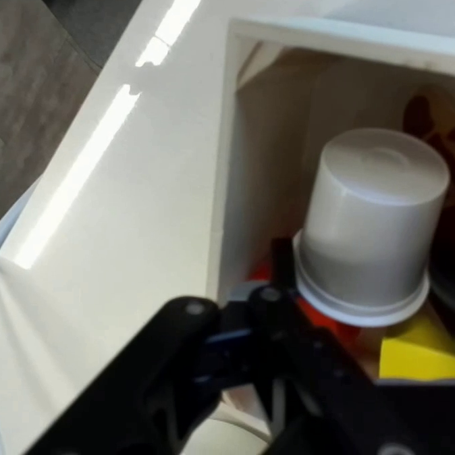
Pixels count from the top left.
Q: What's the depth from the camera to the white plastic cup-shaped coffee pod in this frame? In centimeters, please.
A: 14.1 cm
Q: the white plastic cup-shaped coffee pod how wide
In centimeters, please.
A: 3.8 cm
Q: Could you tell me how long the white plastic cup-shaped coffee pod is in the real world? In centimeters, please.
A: 6.2 cm
